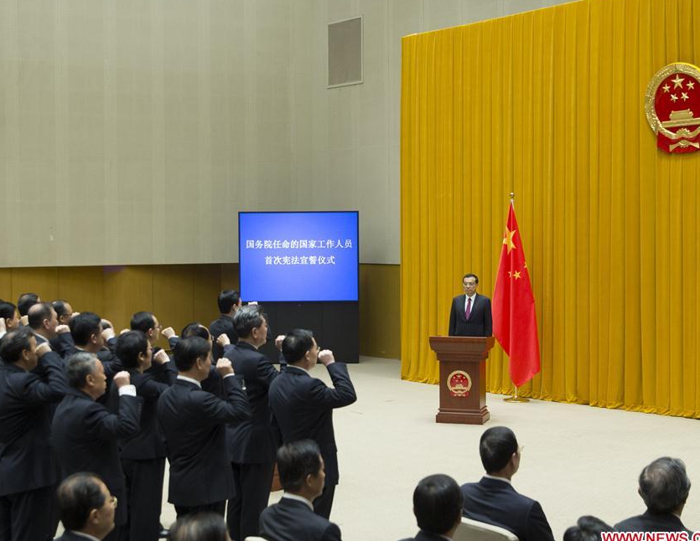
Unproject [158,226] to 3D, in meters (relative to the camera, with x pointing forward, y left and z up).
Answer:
(12.83, 2.70, 0.62)

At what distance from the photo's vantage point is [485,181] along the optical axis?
1098 centimetres

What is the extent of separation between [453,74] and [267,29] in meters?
3.58

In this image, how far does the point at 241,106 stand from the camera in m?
13.4

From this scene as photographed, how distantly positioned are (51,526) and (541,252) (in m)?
6.69

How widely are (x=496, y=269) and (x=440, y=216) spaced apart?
109cm

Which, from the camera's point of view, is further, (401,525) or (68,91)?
(68,91)

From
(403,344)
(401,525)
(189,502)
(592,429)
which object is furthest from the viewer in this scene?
(403,344)

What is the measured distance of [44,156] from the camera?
39.5ft

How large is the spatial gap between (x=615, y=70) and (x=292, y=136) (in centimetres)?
560

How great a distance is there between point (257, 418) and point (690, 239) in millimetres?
5813

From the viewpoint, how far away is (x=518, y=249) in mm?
10137

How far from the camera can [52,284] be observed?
40.7 ft

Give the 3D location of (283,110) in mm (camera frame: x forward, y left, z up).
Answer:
(13809, 1007, 2442)

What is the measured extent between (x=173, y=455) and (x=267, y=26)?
1024cm

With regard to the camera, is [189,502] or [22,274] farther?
[22,274]

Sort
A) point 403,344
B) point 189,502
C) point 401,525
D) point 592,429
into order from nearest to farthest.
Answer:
point 189,502
point 401,525
point 592,429
point 403,344

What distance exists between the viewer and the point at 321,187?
13.9 m

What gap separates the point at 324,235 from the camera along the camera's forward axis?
1259 cm

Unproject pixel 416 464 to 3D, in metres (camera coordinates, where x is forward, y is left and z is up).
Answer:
(7.40, -0.54, -1.58)

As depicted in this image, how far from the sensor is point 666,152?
925cm

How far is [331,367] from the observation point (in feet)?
15.5

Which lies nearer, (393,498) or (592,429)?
(393,498)
